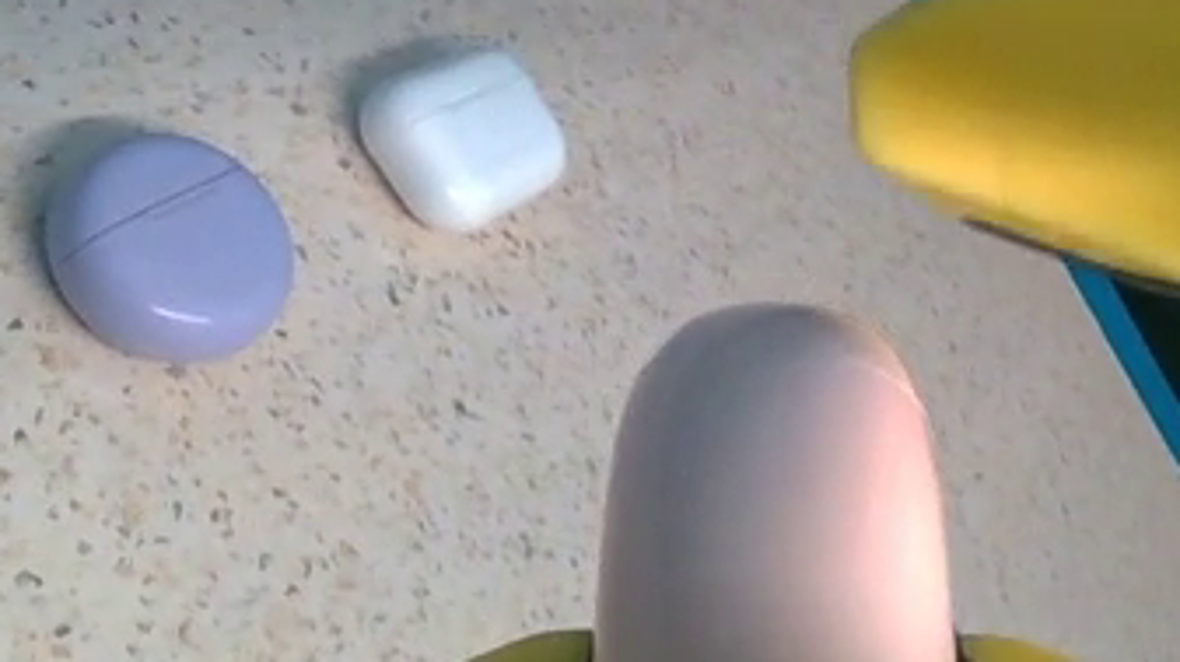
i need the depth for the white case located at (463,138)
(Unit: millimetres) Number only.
346
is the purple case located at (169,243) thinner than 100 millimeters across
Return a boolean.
true
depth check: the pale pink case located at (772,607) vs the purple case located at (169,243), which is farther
purple case
